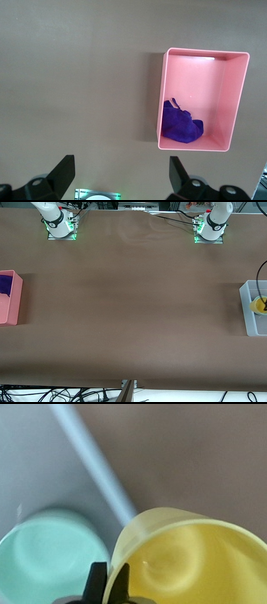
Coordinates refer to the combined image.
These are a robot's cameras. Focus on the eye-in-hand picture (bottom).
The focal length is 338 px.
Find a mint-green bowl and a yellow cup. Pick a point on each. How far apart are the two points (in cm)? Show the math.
Mint-green bowl: at (44, 559), depth ≈ 39.2 cm
Yellow cup: at (210, 577), depth ≈ 19.4 cm
Offset in the image plane ≈ 15.5 cm
Depth offset = 39.2 - 19.4 = 19.8 cm
Distance = sqrt(offset in the image plane^2 + depth offset^2) = sqrt(15.5^2 + 19.8^2) = 25.1 cm
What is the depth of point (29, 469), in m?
0.360
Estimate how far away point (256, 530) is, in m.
0.406
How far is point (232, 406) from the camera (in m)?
0.360
